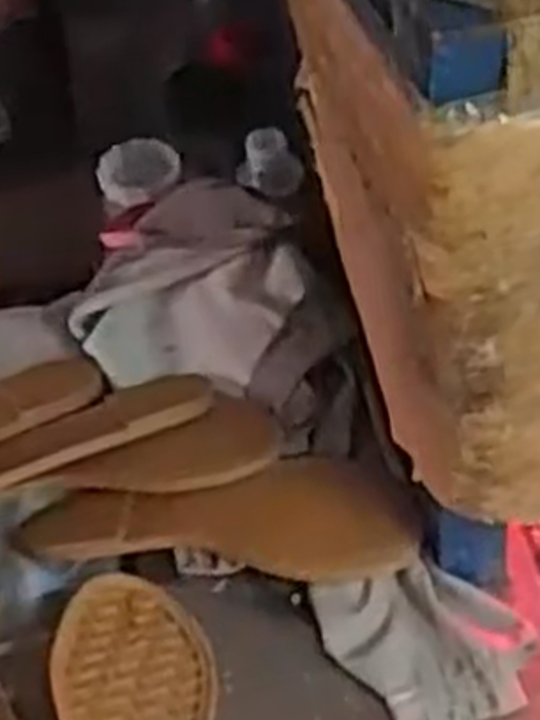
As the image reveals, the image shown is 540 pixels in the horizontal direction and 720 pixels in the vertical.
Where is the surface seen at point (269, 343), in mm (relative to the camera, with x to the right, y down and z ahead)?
(0, -12, 843)

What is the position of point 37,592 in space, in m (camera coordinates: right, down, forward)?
(-0.141, 0.141, 0.789)

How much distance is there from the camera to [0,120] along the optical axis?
1.257 m

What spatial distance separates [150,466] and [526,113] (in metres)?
0.397

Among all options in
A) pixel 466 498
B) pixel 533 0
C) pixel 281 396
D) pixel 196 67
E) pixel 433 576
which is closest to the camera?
pixel 533 0

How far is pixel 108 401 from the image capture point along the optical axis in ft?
2.783

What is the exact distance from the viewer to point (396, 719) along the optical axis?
70.1 centimetres

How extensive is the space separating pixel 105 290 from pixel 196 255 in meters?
0.071

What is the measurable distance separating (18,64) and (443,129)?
2.718ft

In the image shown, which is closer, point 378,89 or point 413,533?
point 378,89

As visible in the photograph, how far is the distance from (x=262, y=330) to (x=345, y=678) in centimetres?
24.9

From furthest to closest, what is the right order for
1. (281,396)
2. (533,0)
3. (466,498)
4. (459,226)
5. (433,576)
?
1. (281,396)
2. (433,576)
3. (466,498)
4. (459,226)
5. (533,0)

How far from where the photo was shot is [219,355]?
0.854m

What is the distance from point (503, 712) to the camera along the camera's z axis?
69.3 cm

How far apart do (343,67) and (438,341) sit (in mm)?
134

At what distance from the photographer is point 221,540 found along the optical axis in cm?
76.6

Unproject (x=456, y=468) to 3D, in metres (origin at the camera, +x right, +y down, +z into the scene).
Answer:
(0.095, 0.055, 0.627)

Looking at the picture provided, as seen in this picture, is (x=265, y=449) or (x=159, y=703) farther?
(x=265, y=449)

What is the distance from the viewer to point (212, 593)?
2.492ft

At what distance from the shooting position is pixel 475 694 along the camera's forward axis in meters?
0.700

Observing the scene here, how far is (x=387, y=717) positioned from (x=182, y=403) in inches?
9.54

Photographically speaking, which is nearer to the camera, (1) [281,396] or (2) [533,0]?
(2) [533,0]

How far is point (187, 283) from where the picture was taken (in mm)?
888
